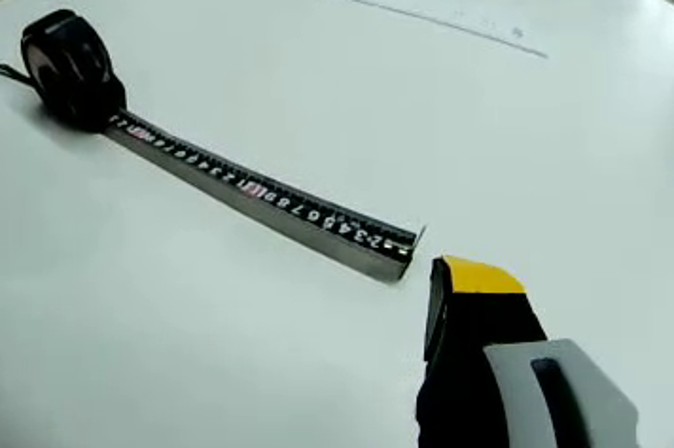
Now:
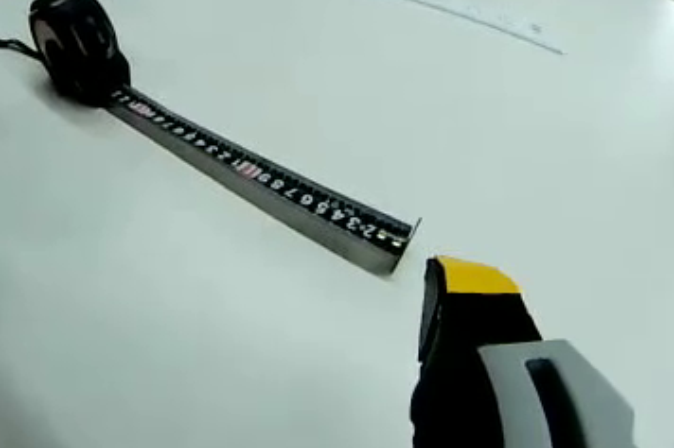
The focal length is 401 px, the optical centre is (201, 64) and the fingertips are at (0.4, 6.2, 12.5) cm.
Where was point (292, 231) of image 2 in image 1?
[297, 245]
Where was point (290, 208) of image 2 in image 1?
[296, 224]
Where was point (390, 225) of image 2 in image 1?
[396, 235]
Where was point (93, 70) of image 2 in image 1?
[89, 95]
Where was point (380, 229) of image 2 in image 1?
[386, 239]
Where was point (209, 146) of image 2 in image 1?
[212, 168]
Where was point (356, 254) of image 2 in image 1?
[363, 263]
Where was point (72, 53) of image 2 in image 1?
[68, 79]
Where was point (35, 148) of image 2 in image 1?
[28, 175]
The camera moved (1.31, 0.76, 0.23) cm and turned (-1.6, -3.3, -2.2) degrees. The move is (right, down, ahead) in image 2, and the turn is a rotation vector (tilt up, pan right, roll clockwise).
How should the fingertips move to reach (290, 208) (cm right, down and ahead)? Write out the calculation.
Match in image 1: (296, 224)
Lens distortion: noticeable, but triangulation still works here
Without the rotation = (296, 224) rotated by (1.6, 3.3, 2.2) degrees = (314, 217)
Shift in x = 314 − 290 = 24 px
Pixels from centre = 314 − 201 = 113 px
Depth = (focal length × move right − pixels from centre × move ahead) / shift = (401 × 1.31 − 113 × 0.23) / 24 = (525.31 − 25.99) / 24 = 499.32 / 24 = 20.8 cm
Right of the camera ≈ 4.9 cm
Down from the camera ≈ 8.0 cm
Offset = (right, down, depth) − fingertips = (4.9, 8.0, 20.8) − (0.4, 6.2, 12.5) = (4.5, 1.8, 8.3) cm
Between the fingers? no
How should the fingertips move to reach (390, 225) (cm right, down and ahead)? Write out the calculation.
Match in image 1: (396, 235)
Lens distortion: too large to triangulate
Depth by eye ≈ 17.8 cm
Right of the camera ≈ 9.7 cm
Down from the camera ≈ 8.3 cm
Offset = (right, down, depth) − fingertips = (9.7, 8.3, 17.8) − (0.4, 6.2, 12.5) = (9.3, 2.1, 5.3) cm
Between the fingers? no
